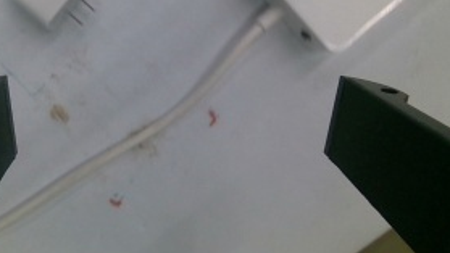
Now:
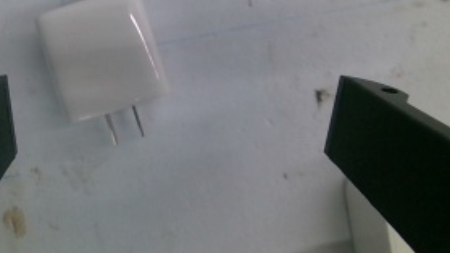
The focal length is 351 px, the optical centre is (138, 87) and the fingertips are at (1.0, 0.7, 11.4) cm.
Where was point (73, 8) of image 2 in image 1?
out of view
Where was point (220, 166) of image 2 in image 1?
[156, 5]
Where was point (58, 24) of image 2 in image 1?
out of view
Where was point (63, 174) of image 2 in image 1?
[69, 68]
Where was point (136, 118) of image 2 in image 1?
[90, 8]
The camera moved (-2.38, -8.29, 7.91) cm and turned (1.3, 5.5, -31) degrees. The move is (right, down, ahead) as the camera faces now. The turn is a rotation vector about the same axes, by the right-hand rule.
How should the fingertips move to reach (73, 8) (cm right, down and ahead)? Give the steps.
Match in image 1: out of view, so can't triangulate
Estimated depth ≈ 14.8 cm
Right of the camera = (x - centre x) × depth / focal length = (73 - 138) × 14.8 / 351 = -2.7 cm
Down from the camera = (y - centre y) × depth / focal length = (8 - 87) × 14.8 / 351 = -3.3 cm
From the fingertips = (right, down, depth) - fingertips = (-2.7, -3.3, 14.8) - (1.0, 0.7, 11.4) = (-3.7, -4.0, 3.4) cm
Would the fingertips close on that exact spot? no
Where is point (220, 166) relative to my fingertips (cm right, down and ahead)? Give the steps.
Match in image 1: (156, 5)
Lens distortion: small
With the camera's turn undone = (156, 5) rotated by (-1.3, -5.5, 31) degrees = (161, 25)
Disparity in y = 25 - 166 = -141 px
Pixels from centre = 25 - 87 = -62 px
Depth = (focal length × move down - pixels from centre × move ahead) / disparity = (351 × (-8.29) - (-62) × 7.91) / (-141) = (-2909.79 - (-490.42)) / (-141) = -2419.37 / (-141) = 17.2 cm
Right of the camera = (x - centre x) × depth / focal length = (220 - 138) × 17.2 / 351 = 4.0 cm
Down from the camera = (y - centre y) × depth / focal length = (166 - 87) × 17.2 / 351 = 3.9 cm
From the fingertips = (right, down, depth) - fingertips = (4.0, 3.9, 17.2) - (1.0, 0.7, 11.4) = (3.0, 3.2, 5.8) cm
Would the fingertips close on that exact spot? no
